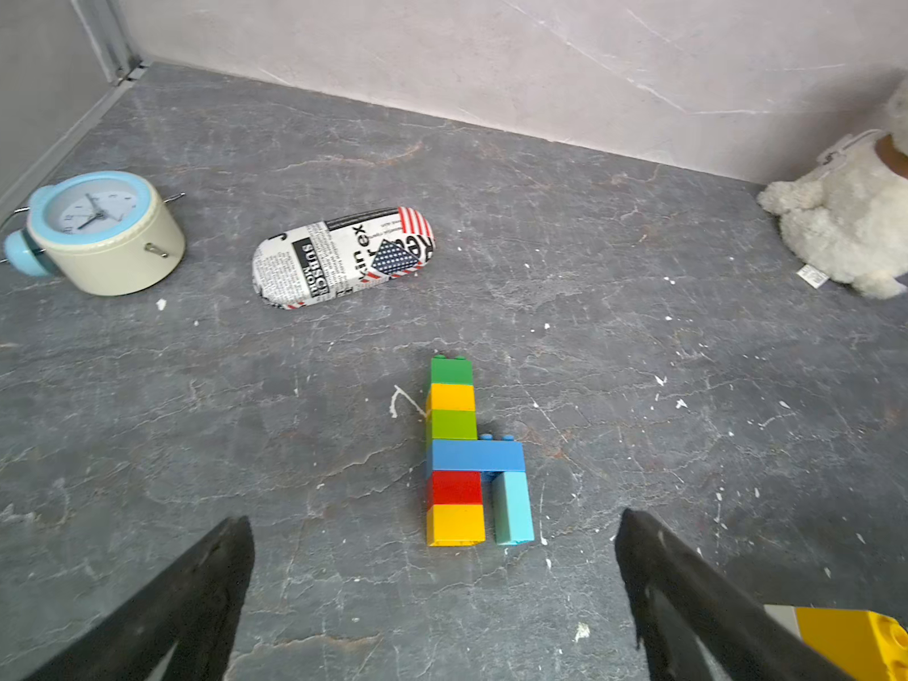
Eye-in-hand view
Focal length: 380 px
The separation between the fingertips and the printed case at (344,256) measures 25.8 centimetres.
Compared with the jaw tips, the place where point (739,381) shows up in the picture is higher.
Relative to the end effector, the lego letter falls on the right.
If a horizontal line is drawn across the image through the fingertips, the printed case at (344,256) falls above it.
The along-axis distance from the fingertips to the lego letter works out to 12.9 centimetres.
